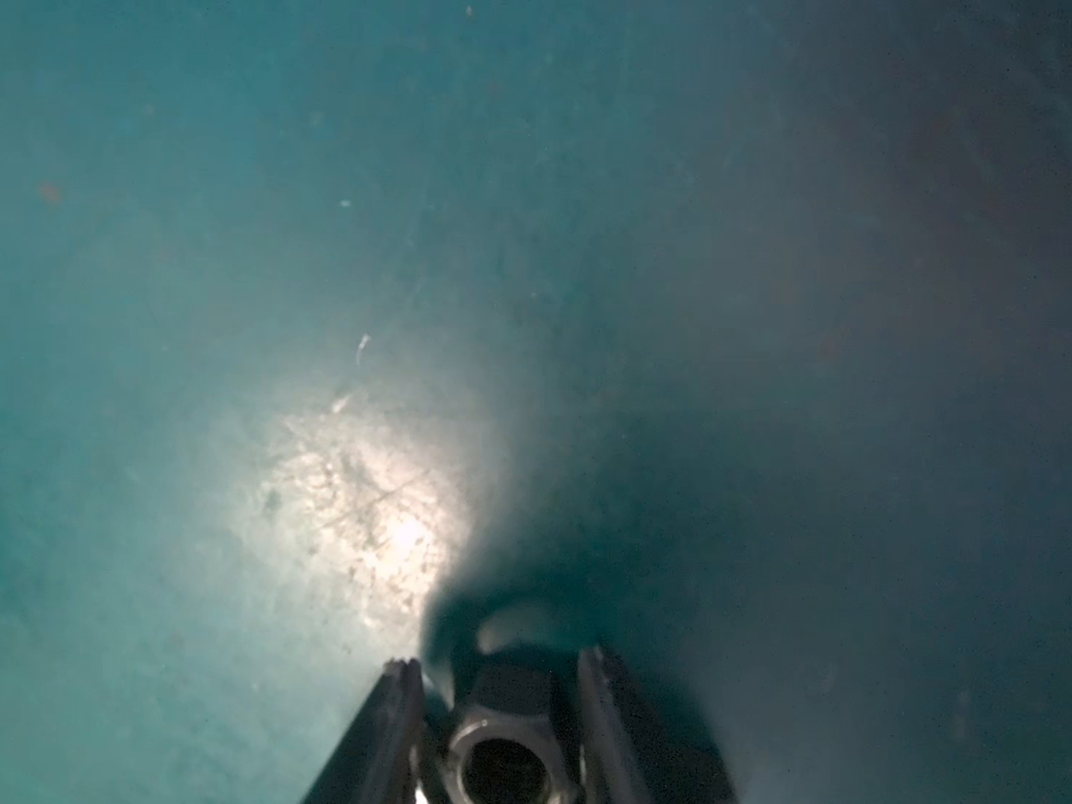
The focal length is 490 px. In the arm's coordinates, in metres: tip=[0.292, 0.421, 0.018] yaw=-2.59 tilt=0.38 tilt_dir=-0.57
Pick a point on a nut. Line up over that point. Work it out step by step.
Nut: pixel (511, 781)
Where the gripper would land: (489, 709)
Gap right in the picture ≈ 0.005 m
Gap up in the picture ≈ -0.007 m
Picture right, in the arm's axes = (cos(yaw), sin(yaw)) = (cos(-2.59), sin(-2.59)) = (-0.852, -0.524)
Picture up, in the arm's axes = (-sin(yaw), cos(yaw)) = (0.524, -0.852)
Move = gap right × picture right + gap up × picture up = 0.005 × (-0.852, -0.524) + (-0.007) × (0.524, -0.852) = (-0.008, 0.003) m
Goal = tip + move = (0.292, 0.421) + (-0.008, 0.003) = (0.284, 0.424) m
Distance to move = √((-0.008)² + 0.003²) = 0.009 m
Lined up to begin with (within 0.02 m)? 0.009 < 0.02, so yes
